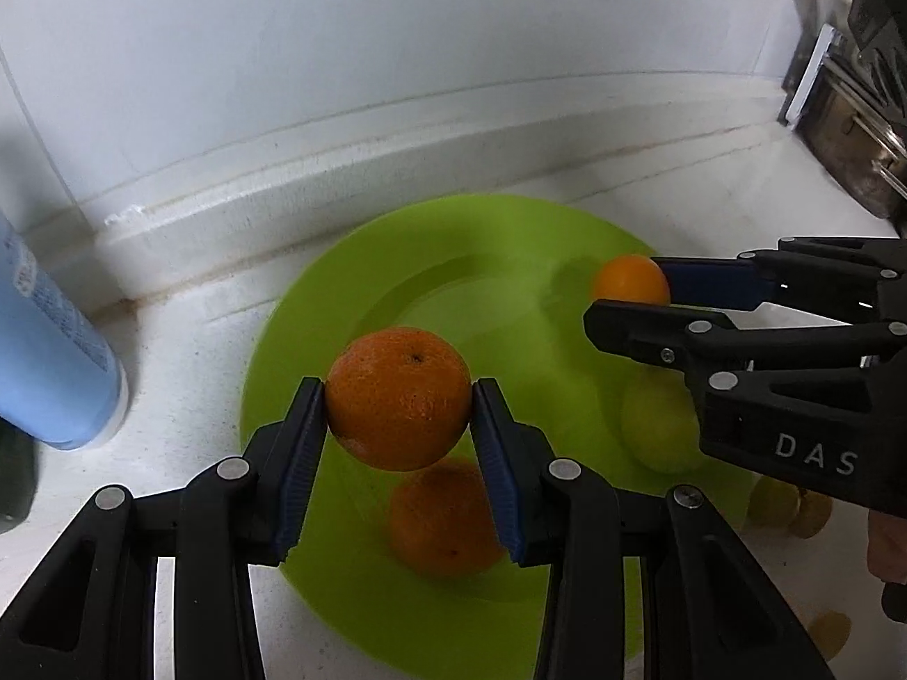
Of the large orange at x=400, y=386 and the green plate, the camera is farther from the green plate.
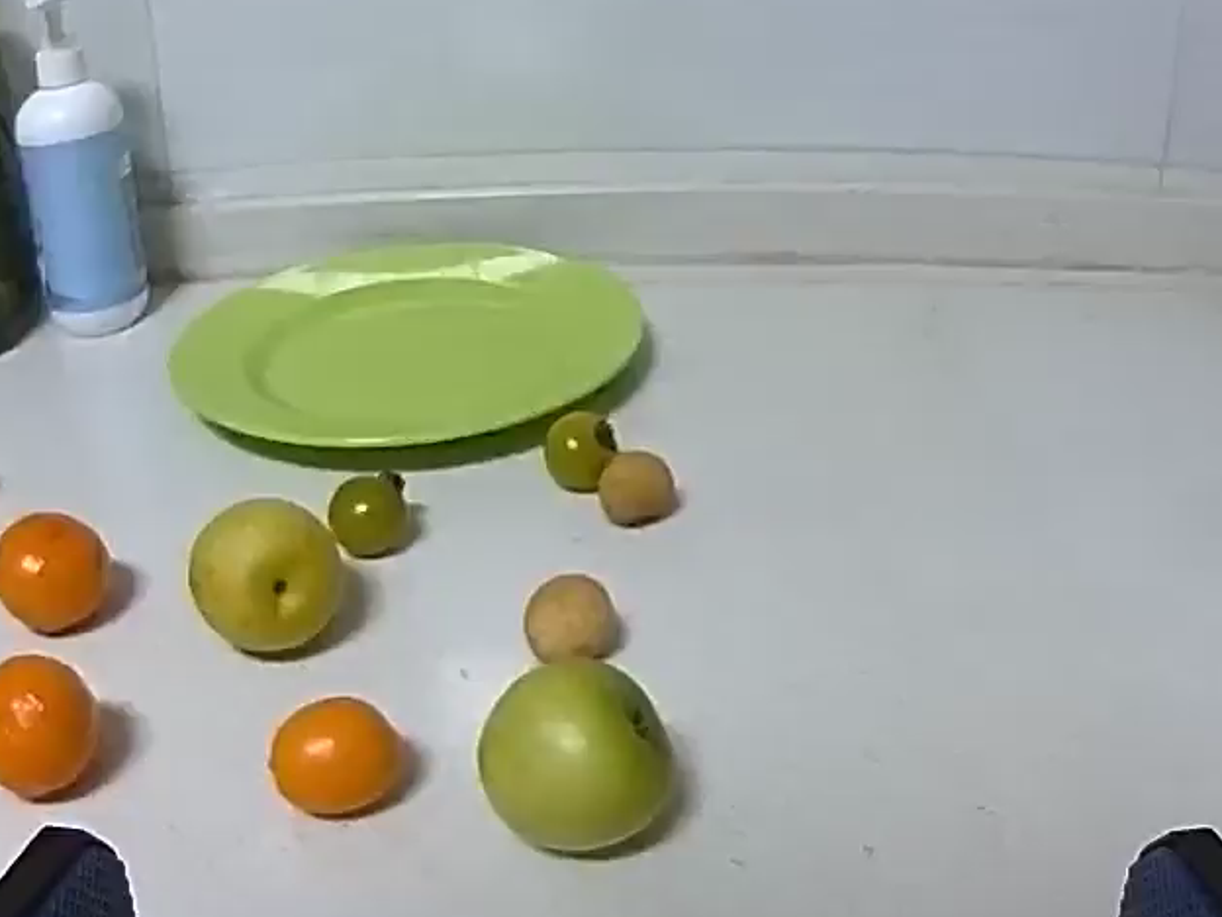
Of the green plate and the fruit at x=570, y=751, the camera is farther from the green plate.
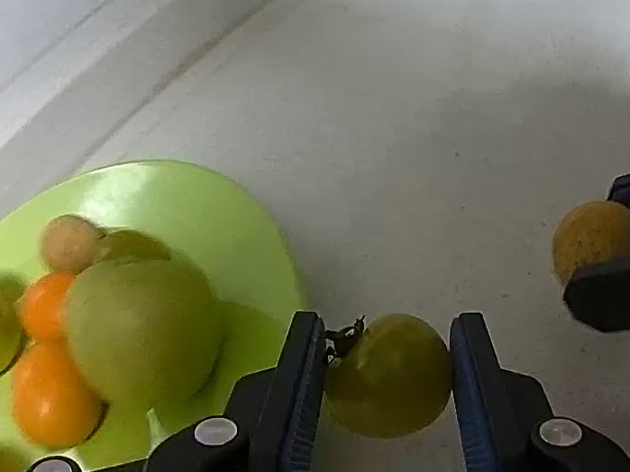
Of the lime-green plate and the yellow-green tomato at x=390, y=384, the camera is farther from the lime-green plate.
